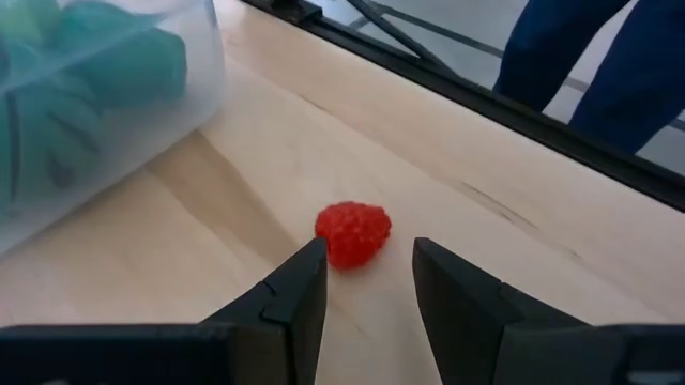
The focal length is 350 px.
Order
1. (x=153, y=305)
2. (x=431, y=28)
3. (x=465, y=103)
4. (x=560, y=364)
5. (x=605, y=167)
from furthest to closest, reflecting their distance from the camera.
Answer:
(x=431, y=28)
(x=465, y=103)
(x=605, y=167)
(x=153, y=305)
(x=560, y=364)

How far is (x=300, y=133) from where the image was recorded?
0.570 ft

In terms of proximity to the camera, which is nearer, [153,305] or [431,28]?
[153,305]

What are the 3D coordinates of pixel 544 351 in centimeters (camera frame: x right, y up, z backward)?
(2.8, -2.2, -4.9)

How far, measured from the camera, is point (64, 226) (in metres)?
0.141

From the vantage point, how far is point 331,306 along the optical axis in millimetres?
121

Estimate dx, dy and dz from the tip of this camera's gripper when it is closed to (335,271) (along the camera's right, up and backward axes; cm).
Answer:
(-1.4, -0.9, -1.9)

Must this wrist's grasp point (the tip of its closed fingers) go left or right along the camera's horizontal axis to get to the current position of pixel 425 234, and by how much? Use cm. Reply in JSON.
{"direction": "right", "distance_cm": 2.2}

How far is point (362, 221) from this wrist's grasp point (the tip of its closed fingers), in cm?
1.7

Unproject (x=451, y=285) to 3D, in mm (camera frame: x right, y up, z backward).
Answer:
(24, -20, -77)

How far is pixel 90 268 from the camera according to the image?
0.131 meters

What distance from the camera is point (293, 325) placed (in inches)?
2.40

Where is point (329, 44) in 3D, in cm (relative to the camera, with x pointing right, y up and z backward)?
(-1.0, 9.6, -22.1)

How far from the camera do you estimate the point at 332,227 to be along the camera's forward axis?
4.81 inches

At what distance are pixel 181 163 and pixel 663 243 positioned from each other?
0.207 metres

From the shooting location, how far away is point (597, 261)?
0.429ft

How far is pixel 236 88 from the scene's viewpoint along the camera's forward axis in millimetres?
196

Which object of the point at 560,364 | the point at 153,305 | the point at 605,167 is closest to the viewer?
the point at 560,364

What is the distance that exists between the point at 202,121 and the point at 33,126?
0.070 m

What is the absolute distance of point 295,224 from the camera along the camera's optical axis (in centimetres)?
14.2

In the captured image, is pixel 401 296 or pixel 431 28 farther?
pixel 431 28

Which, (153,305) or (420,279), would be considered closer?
(420,279)

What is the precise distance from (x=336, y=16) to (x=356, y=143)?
0.389ft

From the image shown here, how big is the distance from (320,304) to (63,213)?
12.0 centimetres

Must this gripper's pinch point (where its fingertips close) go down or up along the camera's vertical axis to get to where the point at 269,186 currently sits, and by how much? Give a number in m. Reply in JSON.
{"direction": "up", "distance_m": 0.023}

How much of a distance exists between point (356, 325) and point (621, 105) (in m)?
0.893

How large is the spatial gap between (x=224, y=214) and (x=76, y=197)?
59 millimetres
